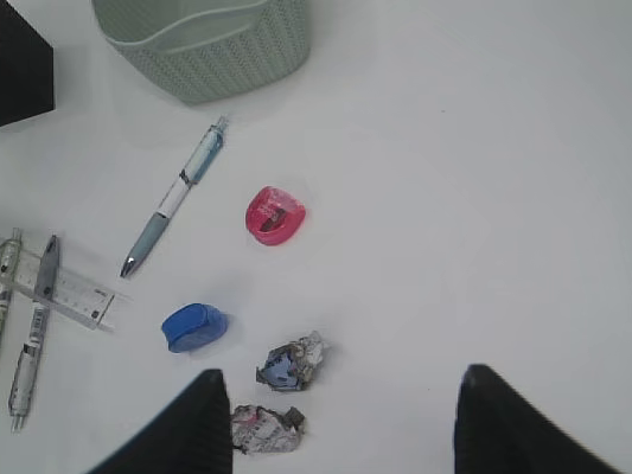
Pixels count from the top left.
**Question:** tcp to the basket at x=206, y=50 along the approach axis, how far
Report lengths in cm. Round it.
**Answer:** ~34 centimeters.

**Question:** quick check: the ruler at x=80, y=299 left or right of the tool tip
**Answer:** Left.

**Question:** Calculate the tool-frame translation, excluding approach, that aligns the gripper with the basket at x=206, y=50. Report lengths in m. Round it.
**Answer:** 0.09 meters to the left, 0.04 meters up.

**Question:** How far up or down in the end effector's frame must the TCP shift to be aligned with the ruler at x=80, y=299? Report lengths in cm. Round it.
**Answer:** 14 centimeters down.

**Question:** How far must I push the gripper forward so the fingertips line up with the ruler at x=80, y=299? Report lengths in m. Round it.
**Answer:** ~0.30 meters.

